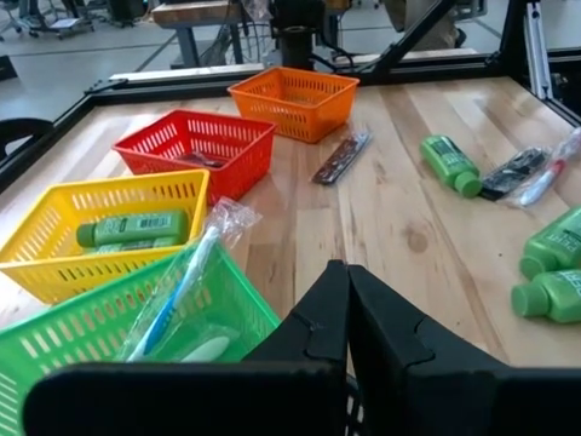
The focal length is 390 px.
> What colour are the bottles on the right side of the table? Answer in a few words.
Green with white lettering
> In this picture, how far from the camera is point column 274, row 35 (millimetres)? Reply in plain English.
That's 642mm.
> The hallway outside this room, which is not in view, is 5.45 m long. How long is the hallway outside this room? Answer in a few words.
5.45 m long
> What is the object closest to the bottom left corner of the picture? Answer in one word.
Basket
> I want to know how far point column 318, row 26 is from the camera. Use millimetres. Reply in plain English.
The depth is 635mm.
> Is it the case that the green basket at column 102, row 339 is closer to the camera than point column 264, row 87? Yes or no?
Yes
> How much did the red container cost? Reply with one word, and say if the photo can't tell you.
Unknown
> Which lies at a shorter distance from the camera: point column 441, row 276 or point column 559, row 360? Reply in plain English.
Point column 559, row 360 is nearer.
